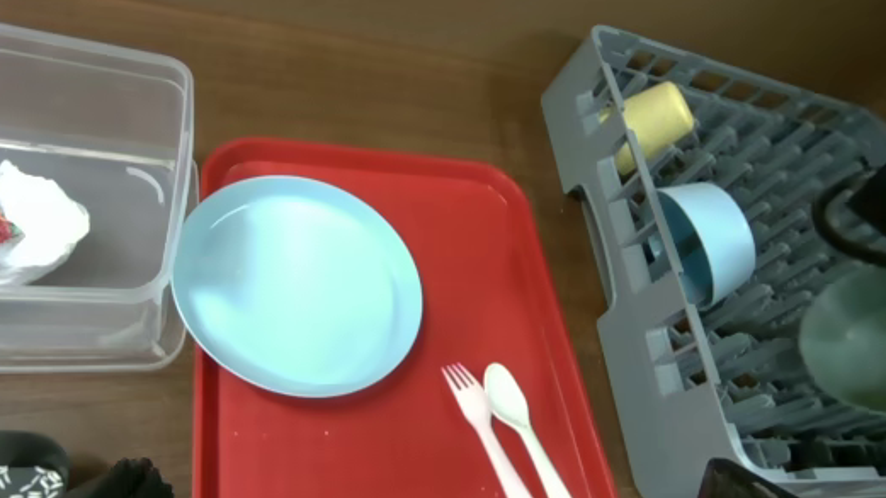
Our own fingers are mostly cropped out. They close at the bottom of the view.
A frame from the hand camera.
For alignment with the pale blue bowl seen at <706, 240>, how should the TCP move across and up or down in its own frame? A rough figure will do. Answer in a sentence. You'd move 22 cm right and 8 cm down.
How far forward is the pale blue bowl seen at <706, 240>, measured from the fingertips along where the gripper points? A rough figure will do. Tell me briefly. 34 cm more.
